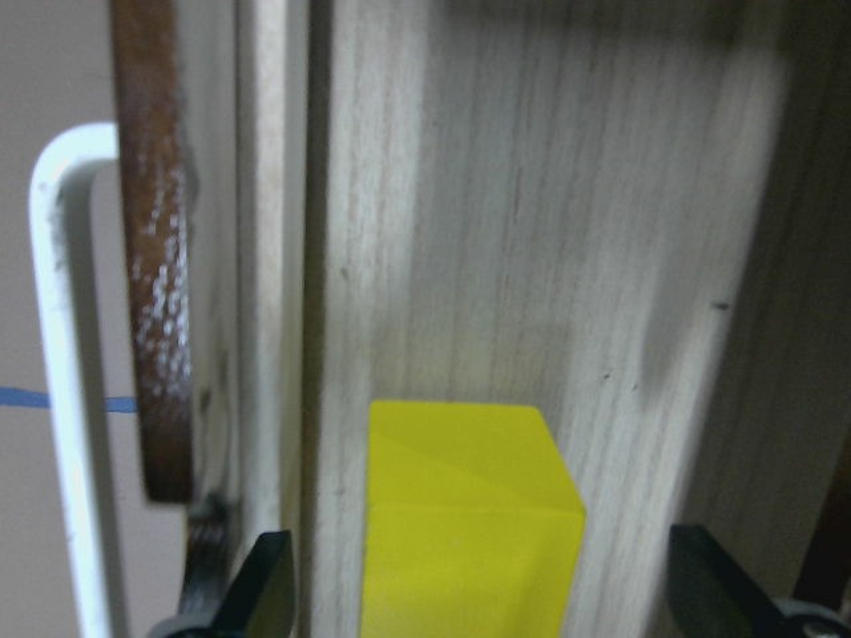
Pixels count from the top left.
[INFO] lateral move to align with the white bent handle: 8.6 centimetres left.
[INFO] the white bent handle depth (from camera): 12.6 centimetres.
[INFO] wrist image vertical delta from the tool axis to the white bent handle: 9.3 centimetres up.
